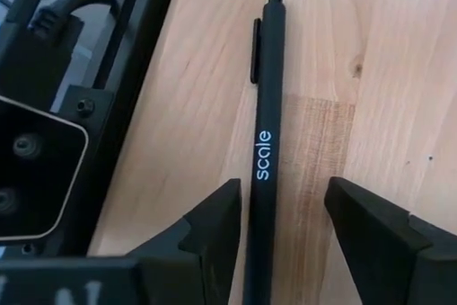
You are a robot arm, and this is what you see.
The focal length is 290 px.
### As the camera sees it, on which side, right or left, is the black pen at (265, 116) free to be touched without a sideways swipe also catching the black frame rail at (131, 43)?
Right

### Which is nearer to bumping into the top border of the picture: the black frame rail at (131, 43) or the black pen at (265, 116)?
The black frame rail

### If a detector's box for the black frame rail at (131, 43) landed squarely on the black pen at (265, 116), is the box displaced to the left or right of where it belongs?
Right

